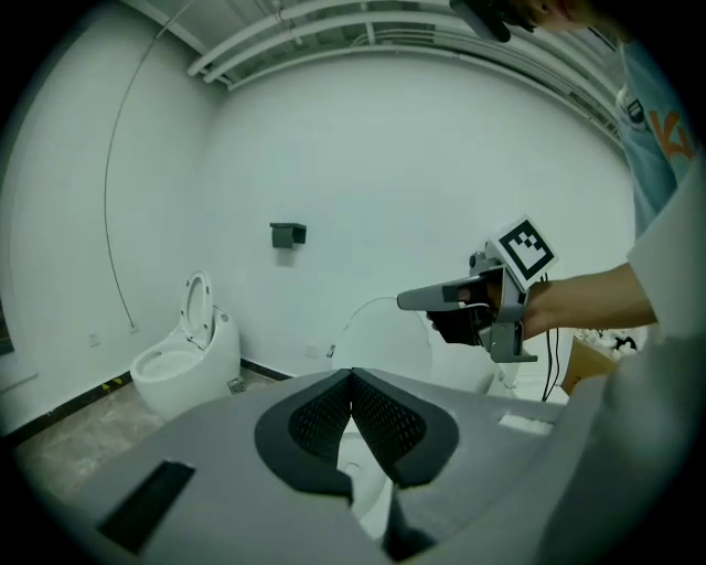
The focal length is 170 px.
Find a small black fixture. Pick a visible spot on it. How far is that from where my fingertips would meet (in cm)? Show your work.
Where the fingertips would meet: at (364, 359), depth ≈ 11.0 cm
Small black fixture: at (286, 233), depth ≈ 82.8 cm
Forward = object depth − fingertip depth = 82.8 − 11.0 = 71.8 cm
Right of the fingertips ≈ -35.9 cm
Down from the fingertips ≈ -31.6 cm
Straight-line distance = √(forward² + right² + down²) = √(71.8² + (-35.9)² + (-31.6)²) = 86.3 cm
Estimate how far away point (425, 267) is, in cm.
81.7
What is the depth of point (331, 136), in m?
0.802
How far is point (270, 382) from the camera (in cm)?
109.9
